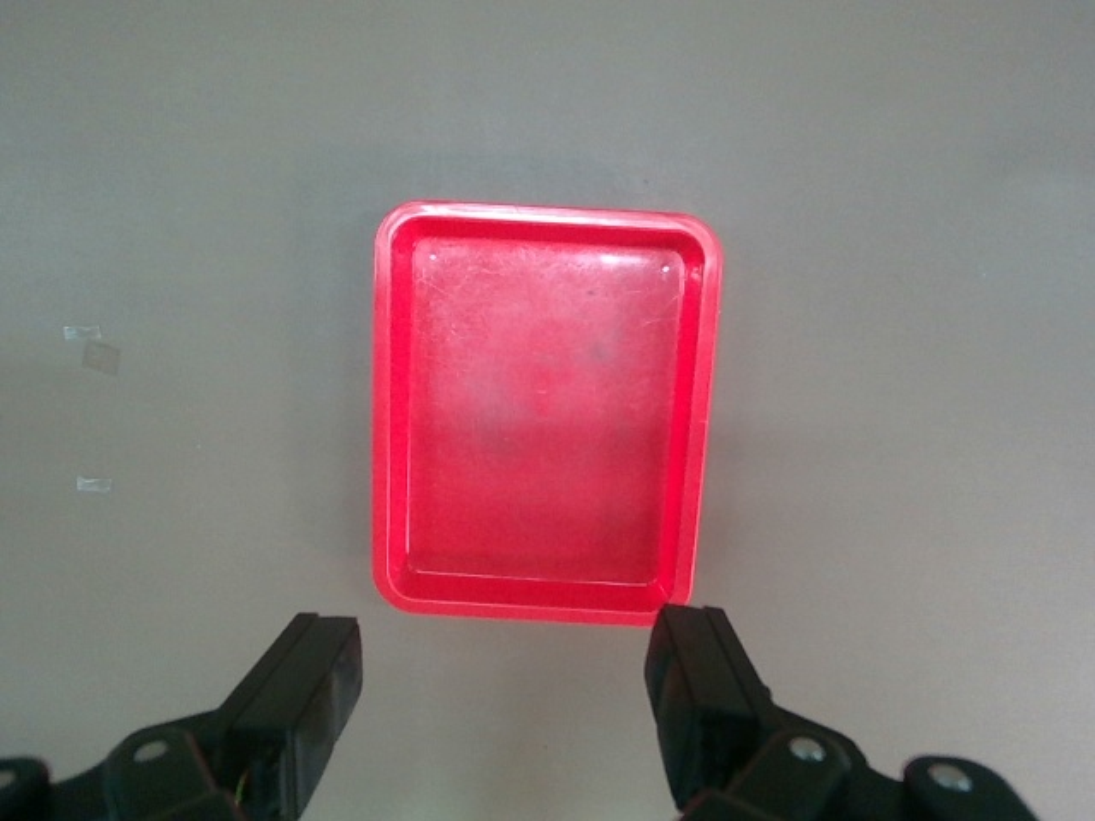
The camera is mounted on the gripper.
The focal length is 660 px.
need width of the red tray
[A] 6.1 centimeters [B] 16.1 centimeters [C] 9.9 centimeters [D] 26.3 centimeters
D

Can you tell how far the red tray is from the camera?
[A] 33.3 centimeters [B] 20.5 centimeters [C] 54.2 centimeters
C

